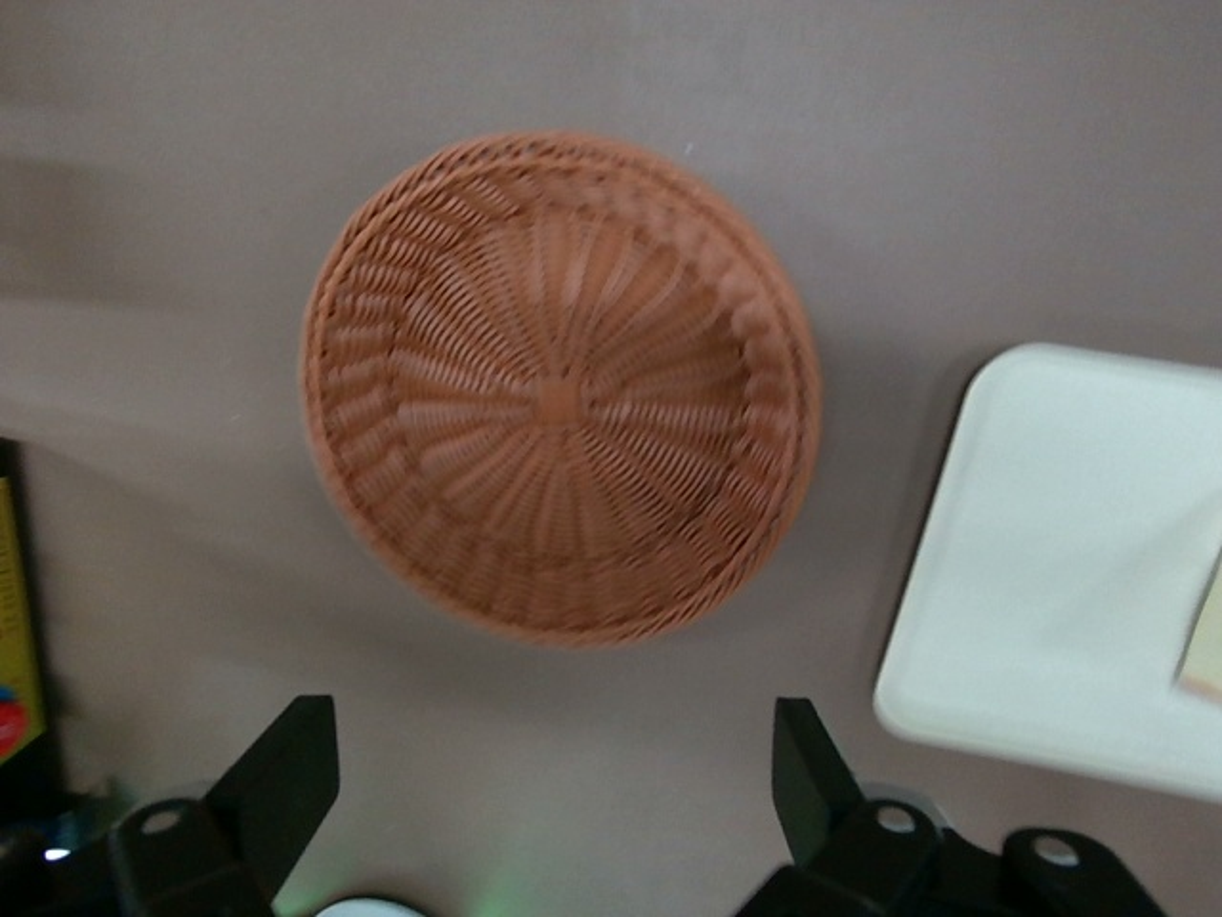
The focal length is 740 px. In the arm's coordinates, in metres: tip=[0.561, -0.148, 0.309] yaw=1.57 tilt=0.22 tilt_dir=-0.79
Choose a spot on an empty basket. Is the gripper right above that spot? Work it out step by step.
Empty basket: pixel (554, 383)
Going straight down, the gripper lands at: (669, 403)
Gap right in the image ≈ -0.069 m
Gap up in the image ≈ 0.011 m
Image right, in the arm's axes = (cos(yaw), sin(yaw)) = (cos(1.57), sin(1.57)) = (0.001, 1.000)
Image up, in the arm's axes = (-sin(yaw), cos(yaw)) = (-1.000, 0.001)
Move = gap right × image right + gap up × image up = -0.069 × (0.001, 1.000) + 0.011 × (-1.000, 0.001) = (-0.011, -0.069) m
New position = tip + move = (0.561, -0.148) + (-0.011, -0.069) = (0.550, -0.217) m
Distance to move = √((-0.011)² + (-0.069)²) = 0.070 m
Lined up (within 0.02 m)? 0.070 ≥ 0.02, so no
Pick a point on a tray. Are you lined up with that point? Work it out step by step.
Tray: pixel (1068, 554)
Going straight down, the gripper lands at: (669, 403)
Gap right in the image ≈ 0.243 m
Gap up in the image ≈ -0.092 m
Image right, in the arm's axes = (cos(yaw), sin(yaw)) = (cos(1.57), sin(1.57)) = (0.001, 1.000)
Image up, in the arm's axes = (-sin(yaw), cos(yaw)) = (-1.000, 0.001)
Move = gap right × image right + gap up × image up = 0.243 × (0.001, 1.000) + (-0.092) × (-1.000, 0.001) = (0.092, 0.243) m
New position = tip + move = (0.561, -0.148) + (0.092, 0.243) = (0.653, 0.095) m
Distance to move = √(0.092² + 0.243²) = 0.260 m
Lined up (within 0.02 m)? 0.260 ≥ 0.02, so no
